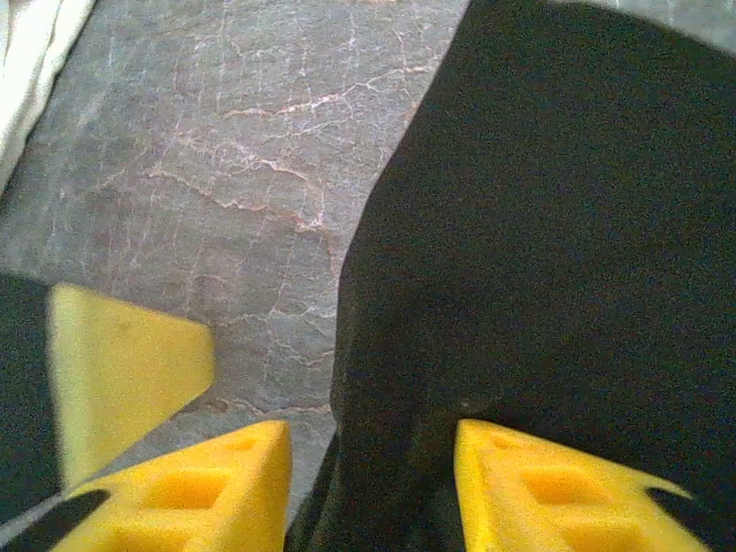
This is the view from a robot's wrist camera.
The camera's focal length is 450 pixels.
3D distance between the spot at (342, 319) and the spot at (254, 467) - 9.2cm
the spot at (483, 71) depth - 14.2cm
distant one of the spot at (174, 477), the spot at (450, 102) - The spot at (450, 102)
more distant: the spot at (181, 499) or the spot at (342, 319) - The spot at (342, 319)
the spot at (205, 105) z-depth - 20.8cm
